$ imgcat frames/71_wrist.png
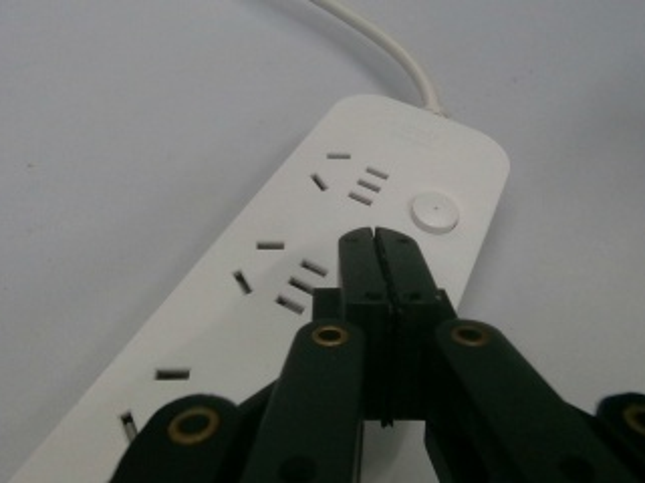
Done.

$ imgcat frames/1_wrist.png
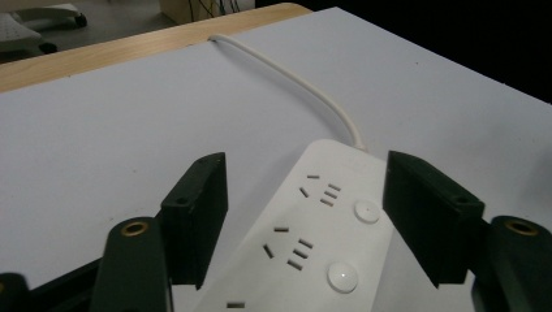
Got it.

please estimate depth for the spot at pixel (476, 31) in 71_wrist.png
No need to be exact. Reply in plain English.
Roughly 0.25 m.

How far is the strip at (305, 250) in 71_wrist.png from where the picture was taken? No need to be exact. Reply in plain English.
Close to 0.12 m.

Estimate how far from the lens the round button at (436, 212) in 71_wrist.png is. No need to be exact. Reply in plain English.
It's roughly 0.13 m from the lens.

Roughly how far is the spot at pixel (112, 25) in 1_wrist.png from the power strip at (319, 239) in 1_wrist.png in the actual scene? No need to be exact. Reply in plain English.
I'd say 1.87 m.

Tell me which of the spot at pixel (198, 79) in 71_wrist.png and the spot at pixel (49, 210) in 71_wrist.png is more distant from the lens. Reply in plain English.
It would be the spot at pixel (198, 79) in 71_wrist.png.

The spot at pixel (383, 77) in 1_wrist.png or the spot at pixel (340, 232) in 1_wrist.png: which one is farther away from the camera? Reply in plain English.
The more distant is the spot at pixel (383, 77) in 1_wrist.png.

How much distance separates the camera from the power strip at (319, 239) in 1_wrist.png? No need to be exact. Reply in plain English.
I'd estimate 0.14 m.

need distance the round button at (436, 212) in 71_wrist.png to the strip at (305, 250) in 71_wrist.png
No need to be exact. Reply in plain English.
Looks like 0.04 m.

